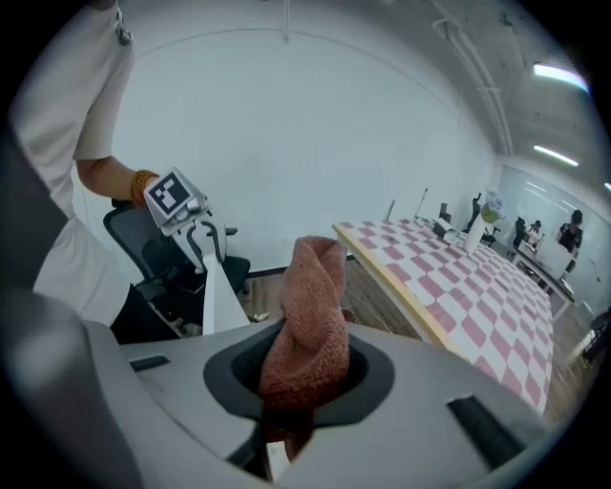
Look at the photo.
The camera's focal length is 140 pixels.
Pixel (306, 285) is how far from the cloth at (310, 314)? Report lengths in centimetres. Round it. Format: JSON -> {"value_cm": 2}
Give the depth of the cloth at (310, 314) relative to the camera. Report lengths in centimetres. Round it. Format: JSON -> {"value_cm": 8}
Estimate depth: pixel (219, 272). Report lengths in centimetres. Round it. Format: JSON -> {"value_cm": 27}
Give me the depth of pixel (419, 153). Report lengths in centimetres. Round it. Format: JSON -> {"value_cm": 123}
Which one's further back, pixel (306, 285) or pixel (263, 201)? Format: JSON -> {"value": "pixel (263, 201)"}
